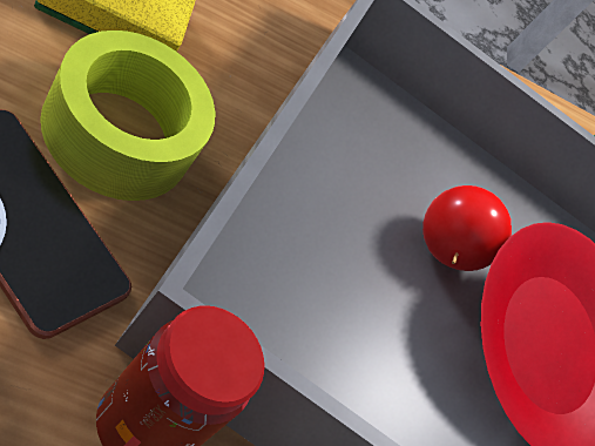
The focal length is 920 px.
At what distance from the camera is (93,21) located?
26.73 inches

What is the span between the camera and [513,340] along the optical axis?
2.292 feet

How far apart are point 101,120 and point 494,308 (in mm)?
315

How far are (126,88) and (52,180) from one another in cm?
10.8

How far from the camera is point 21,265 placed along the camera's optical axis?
0.551 meters

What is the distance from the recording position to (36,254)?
0.560m

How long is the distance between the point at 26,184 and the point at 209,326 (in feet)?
0.618

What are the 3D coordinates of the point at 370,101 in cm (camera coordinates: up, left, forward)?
(10.6, -6.3, 80.6)

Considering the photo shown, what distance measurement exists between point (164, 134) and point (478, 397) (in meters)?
0.301

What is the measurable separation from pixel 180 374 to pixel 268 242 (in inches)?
8.98

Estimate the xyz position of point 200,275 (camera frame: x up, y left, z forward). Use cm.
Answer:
(-3.5, 6.6, 62.0)

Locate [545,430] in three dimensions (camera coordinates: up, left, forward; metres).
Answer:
(-0.152, -0.181, 0.685)

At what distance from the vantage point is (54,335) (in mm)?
542

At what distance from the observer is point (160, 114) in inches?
26.47

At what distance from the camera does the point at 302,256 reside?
2.210ft

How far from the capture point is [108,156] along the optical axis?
58.7 centimetres

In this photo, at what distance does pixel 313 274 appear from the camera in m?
0.670
